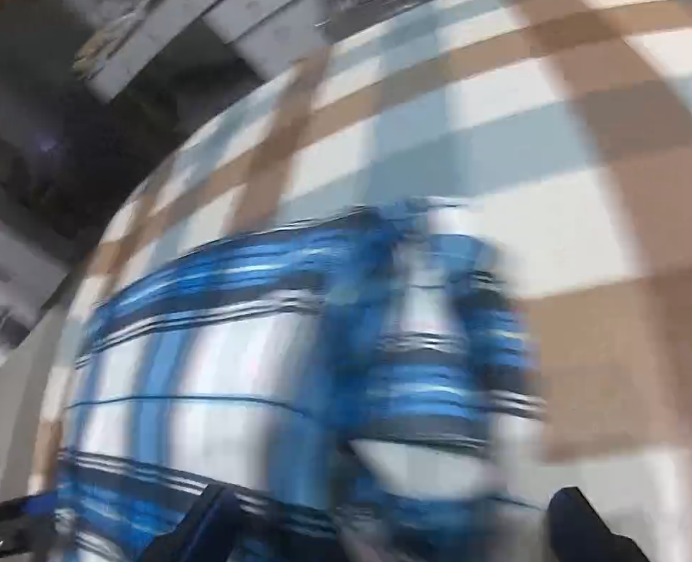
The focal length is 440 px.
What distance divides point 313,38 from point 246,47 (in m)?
0.24

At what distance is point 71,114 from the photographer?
5.105ft

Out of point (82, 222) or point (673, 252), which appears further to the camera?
point (82, 222)

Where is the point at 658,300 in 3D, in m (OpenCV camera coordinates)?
(0.114, 0.002, 0.132)

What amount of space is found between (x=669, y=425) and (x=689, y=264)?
66 mm

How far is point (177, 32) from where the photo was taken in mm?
1330

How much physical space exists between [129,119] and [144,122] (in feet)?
0.26

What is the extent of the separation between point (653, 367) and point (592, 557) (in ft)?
0.26

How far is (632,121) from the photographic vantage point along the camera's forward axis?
7.31 inches

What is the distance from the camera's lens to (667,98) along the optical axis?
18.1 cm

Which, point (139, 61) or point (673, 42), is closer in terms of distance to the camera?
point (673, 42)

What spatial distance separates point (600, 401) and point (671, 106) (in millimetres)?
173

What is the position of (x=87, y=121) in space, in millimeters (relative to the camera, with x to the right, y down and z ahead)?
(-1123, -745, 1591)

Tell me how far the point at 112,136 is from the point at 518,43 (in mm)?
1849

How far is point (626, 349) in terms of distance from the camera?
0.13m

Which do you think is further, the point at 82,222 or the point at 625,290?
the point at 82,222

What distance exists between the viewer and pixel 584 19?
0.27m

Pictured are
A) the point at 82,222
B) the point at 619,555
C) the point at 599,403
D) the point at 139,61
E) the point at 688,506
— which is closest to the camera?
the point at 619,555

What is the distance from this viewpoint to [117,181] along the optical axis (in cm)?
185.6

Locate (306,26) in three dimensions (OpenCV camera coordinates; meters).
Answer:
(-0.158, -0.891, 1.340)

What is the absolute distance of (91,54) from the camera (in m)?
1.48

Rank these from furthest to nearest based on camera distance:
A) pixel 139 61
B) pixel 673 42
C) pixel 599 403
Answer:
1. pixel 139 61
2. pixel 673 42
3. pixel 599 403

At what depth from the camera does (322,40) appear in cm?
137.0
